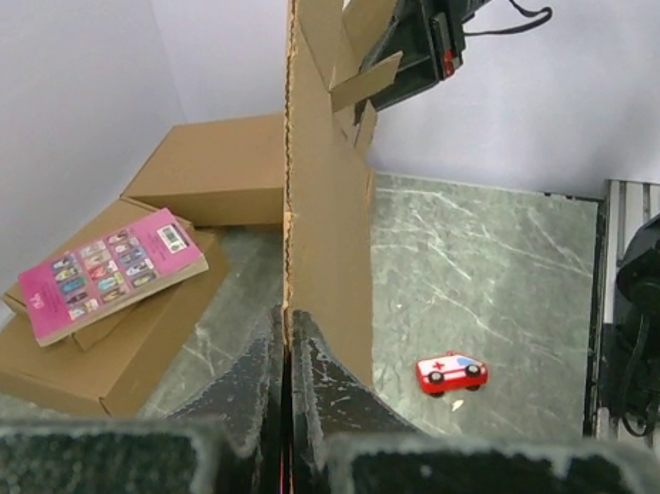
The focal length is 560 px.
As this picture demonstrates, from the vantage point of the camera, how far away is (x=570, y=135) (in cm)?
80.2

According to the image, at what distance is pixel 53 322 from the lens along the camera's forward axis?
57.8cm

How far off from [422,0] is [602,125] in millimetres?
490

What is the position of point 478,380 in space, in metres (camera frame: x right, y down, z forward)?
(0.153, 0.139, 0.587)

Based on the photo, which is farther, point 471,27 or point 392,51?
point 471,27

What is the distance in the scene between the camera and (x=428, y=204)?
32.52 inches

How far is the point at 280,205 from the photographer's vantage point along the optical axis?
0.701 metres

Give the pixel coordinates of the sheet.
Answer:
(332, 194)

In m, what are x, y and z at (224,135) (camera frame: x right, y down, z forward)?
(-0.154, -0.162, 0.809)

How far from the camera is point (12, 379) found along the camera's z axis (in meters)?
0.600

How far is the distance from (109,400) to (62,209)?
36.4 centimetres

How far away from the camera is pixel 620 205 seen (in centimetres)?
78.4

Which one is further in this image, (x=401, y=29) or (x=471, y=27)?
(x=471, y=27)

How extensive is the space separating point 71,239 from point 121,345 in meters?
0.180

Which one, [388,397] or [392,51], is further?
[388,397]

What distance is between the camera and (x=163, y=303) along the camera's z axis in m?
0.638

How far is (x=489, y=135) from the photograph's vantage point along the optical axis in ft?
2.766

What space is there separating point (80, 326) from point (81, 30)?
447 mm
